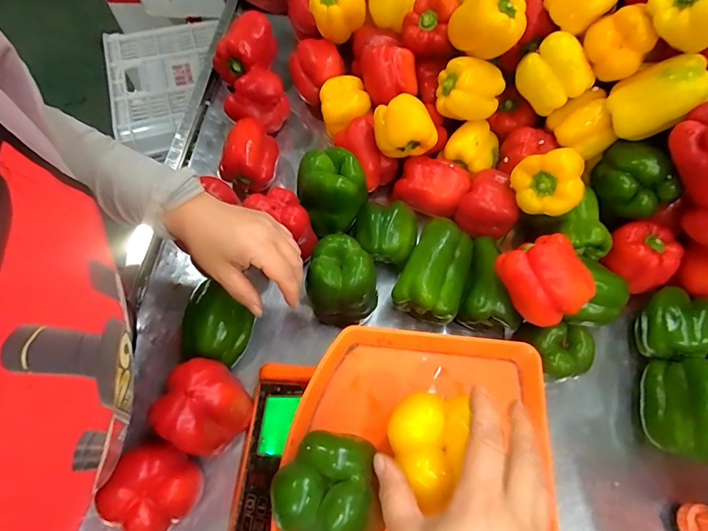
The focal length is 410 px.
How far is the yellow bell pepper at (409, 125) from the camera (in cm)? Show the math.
Opposite edges: (373, 129), (437, 129)
Real size ~ 8.4 cm
Size in the image = 437 - 373 = 64 px
Depth = focal length * real size / size in the image = 410 * 8.4 / 64 = 53.8 cm
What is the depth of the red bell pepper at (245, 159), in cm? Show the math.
Opposite edges: (248, 117), (249, 193)
Real size ~ 10.8 cm
Size in the image = sqrt((249 - 248)**2 + (193 - 117)**2) = 76 px
Depth = focal length * real size / size in the image = 410 * 10.8 / 76 = 58.3 cm
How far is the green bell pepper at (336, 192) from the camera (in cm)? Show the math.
Opposite edges: (331, 146), (331, 234)
Real size ~ 11.3 cm
Size in the image = 234 - 146 = 88 px
Depth = focal length * real size / size in the image = 410 * 11.3 / 88 = 52.6 cm
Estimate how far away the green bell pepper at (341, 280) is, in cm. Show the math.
Opposite edges: (341, 232), (341, 327)
Real size ~ 11.4 cm
Size in the image = 327 - 232 = 95 px
Depth = focal length * real size / size in the image = 410 * 11.4 / 95 = 49.2 cm
